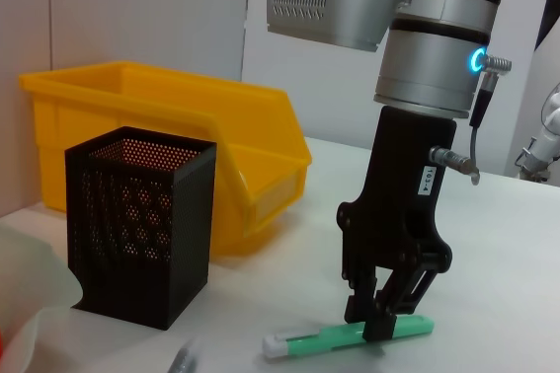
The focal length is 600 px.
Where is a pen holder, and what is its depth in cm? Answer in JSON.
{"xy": [139, 185], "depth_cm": 35.7}
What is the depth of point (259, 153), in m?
0.576
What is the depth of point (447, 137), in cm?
33.3
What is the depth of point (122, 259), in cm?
37.8
